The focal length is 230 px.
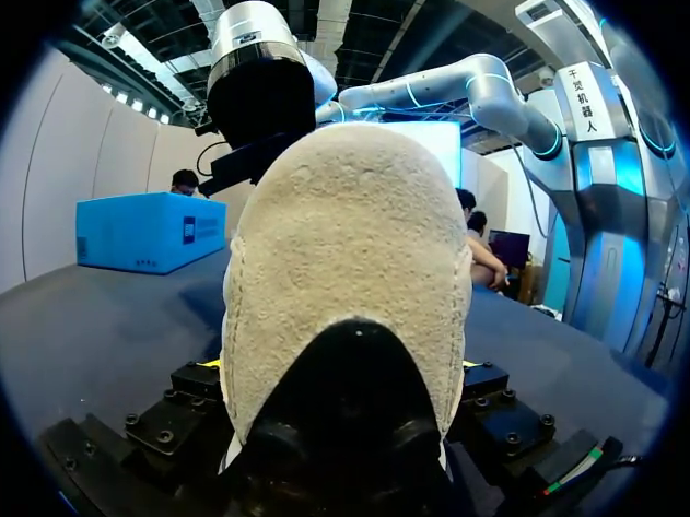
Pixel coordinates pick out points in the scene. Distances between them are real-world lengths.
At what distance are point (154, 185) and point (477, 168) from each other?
11.859ft

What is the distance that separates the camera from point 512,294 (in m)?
1.999

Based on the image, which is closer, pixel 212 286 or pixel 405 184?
pixel 405 184

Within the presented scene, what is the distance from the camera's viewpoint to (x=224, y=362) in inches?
2.44

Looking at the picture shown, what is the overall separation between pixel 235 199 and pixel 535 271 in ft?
11.726

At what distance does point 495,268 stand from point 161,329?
50.98 inches

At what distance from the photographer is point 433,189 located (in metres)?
0.072

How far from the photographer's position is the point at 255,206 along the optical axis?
0.071 metres

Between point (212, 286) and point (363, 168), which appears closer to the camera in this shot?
point (363, 168)

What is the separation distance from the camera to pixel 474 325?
0.247m

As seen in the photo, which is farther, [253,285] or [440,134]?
[440,134]

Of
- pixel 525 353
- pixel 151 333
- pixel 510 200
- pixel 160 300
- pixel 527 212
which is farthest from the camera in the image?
pixel 510 200

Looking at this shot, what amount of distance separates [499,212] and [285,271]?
3225 millimetres

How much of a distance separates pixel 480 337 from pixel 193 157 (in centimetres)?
285.5

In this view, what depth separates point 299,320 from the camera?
0.061 m

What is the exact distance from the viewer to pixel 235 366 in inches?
2.33

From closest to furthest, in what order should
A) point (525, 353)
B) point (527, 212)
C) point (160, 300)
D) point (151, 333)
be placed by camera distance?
point (151, 333), point (525, 353), point (160, 300), point (527, 212)

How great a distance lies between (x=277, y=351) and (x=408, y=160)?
7.3 cm

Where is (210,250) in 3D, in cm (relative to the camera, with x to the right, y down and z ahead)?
(-35.5, -2.2, 53.9)

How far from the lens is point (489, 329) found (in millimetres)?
233

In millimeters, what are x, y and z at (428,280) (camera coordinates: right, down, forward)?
(25, 6, 65)

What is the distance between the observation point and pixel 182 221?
35.9 centimetres

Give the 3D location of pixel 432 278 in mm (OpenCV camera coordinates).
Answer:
(26, 6, 65)
